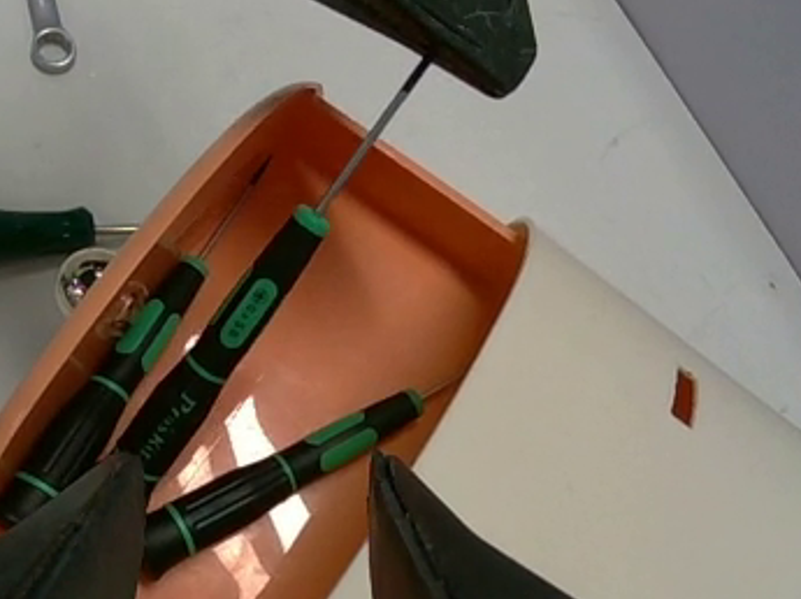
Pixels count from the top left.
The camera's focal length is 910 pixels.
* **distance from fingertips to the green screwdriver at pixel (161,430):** 3.9 inches
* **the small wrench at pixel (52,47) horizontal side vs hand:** Left
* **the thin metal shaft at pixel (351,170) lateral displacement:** Right by 0.9 inches
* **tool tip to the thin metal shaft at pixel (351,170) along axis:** 5.8 inches
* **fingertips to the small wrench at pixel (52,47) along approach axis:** 14.7 inches
